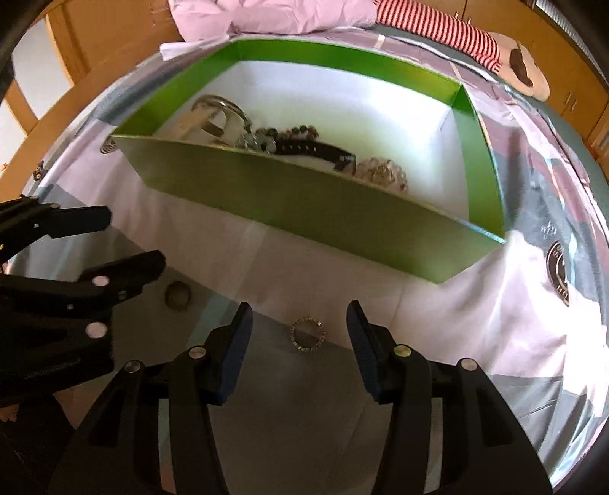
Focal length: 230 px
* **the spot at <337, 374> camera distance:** 130 millimetres
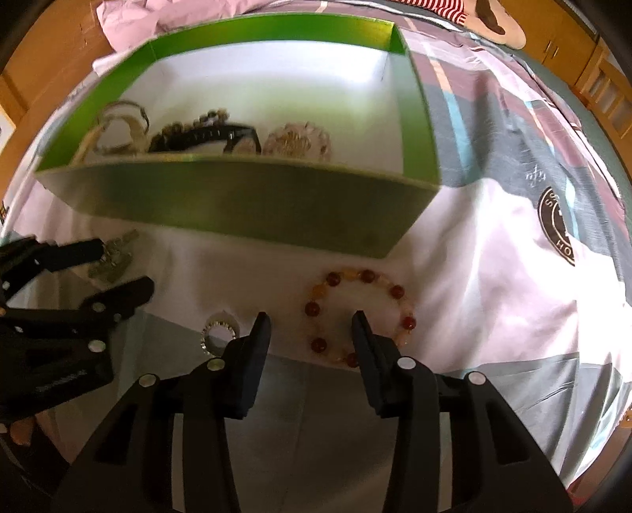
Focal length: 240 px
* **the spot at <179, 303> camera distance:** 130 millimetres
